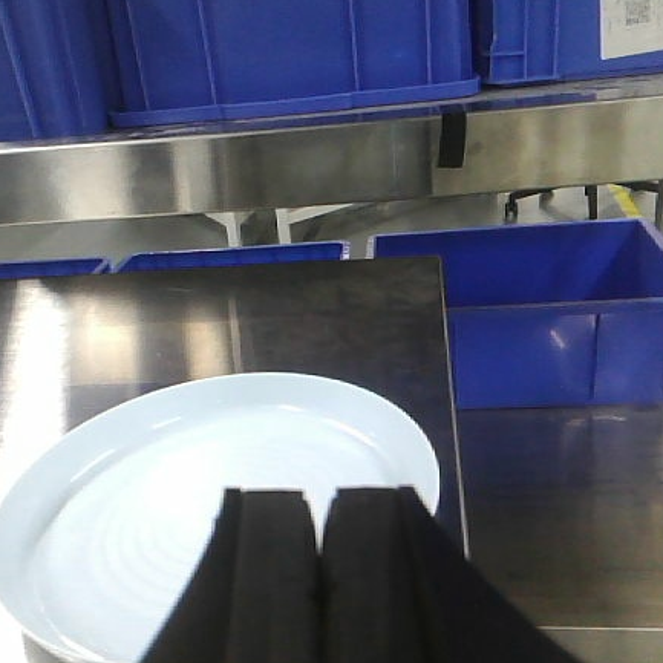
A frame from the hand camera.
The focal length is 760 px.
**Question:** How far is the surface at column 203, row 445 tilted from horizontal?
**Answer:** 2°

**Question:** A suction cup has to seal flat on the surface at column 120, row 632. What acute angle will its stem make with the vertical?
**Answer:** 22°

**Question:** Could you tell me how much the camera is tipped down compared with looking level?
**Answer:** 25°

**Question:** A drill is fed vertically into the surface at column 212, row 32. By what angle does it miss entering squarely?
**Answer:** 89°

